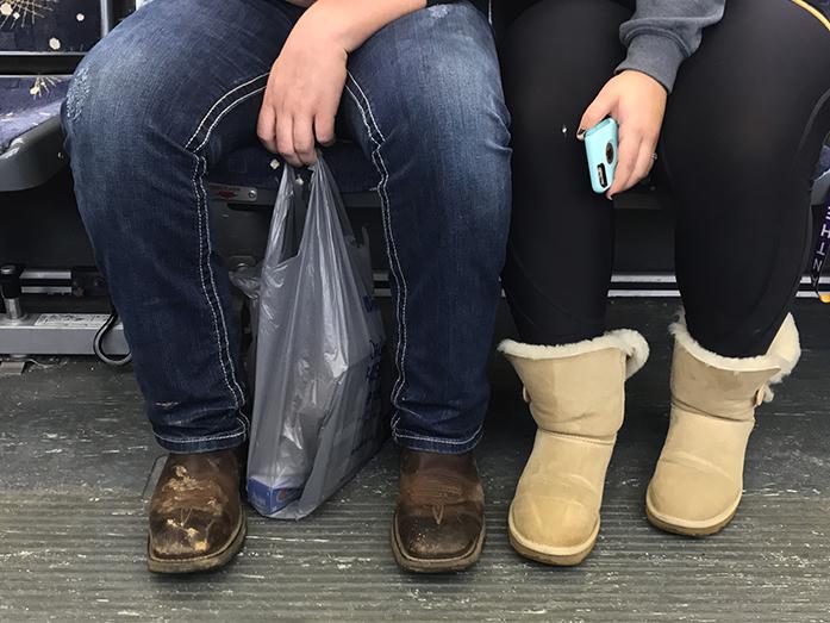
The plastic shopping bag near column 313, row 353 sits 1.41 metres from the camera.
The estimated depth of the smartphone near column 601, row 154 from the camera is 1.28 metres.
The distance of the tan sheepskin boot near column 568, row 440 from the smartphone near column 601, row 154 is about 0.33 metres.
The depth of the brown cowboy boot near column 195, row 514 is 1.35 metres.
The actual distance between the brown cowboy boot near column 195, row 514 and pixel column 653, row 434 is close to 0.61 metres.
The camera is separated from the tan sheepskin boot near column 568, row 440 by 1.41 metres.
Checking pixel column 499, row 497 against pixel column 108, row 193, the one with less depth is pixel column 108, row 193.
